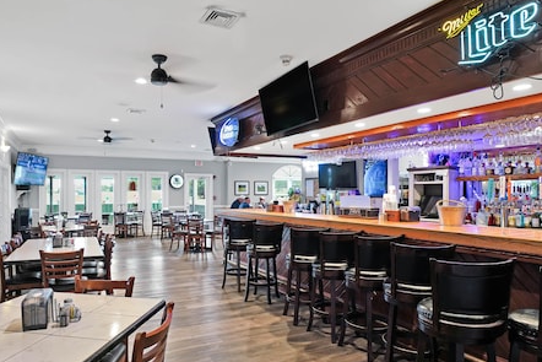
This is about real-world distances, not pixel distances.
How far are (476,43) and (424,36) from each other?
0.52m

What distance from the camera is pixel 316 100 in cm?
474

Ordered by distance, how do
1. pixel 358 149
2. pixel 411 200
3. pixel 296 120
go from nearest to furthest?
pixel 296 120 → pixel 358 149 → pixel 411 200

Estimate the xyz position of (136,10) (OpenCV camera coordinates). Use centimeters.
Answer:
(-113, -142, 306)

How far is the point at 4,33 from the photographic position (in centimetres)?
338

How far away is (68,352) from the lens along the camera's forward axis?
4.95ft

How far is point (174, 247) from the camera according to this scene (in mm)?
10141

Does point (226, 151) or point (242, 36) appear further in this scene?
point (226, 151)

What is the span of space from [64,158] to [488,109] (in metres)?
11.8

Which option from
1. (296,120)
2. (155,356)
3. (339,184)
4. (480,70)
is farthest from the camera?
(339,184)

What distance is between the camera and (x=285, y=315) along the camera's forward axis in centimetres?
452

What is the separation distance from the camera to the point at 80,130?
8672mm

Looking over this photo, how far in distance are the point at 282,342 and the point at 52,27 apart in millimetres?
3725

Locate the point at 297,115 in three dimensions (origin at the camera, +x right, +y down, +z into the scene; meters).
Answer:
(0.30, -0.79, 4.65)

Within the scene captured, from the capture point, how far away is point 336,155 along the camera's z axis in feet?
22.9

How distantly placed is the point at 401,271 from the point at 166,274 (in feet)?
15.9

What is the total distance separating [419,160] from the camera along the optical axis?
8.48 meters

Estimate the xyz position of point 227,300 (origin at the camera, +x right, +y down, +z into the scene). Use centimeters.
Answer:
(-62, 167, 515)

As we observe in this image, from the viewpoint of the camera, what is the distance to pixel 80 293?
244cm

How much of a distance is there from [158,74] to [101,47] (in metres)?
0.68

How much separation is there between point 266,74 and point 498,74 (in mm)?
2615

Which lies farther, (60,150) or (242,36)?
(60,150)

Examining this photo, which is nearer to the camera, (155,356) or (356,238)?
(155,356)
